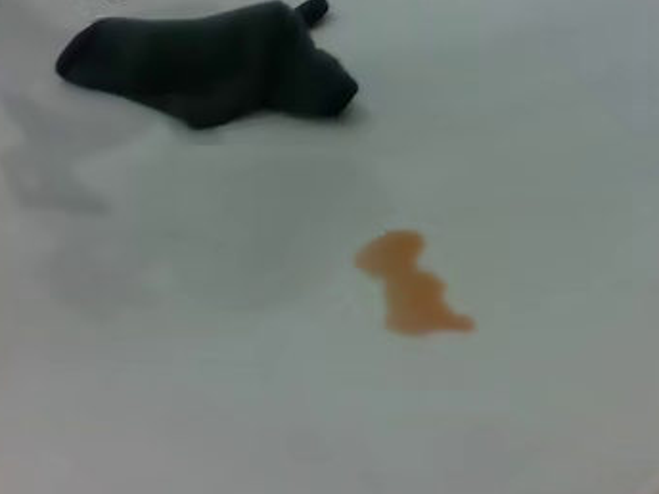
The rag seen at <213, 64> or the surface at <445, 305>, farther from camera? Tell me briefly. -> The rag seen at <213, 64>, I'd say.
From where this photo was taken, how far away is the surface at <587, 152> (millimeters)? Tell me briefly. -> 479 mm from the camera.
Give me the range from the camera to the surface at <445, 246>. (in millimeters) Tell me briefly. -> Roughly 428 mm.
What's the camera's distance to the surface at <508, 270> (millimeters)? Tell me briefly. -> About 414 mm from the camera.
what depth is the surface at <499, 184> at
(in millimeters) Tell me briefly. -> Somewhere near 461 mm.
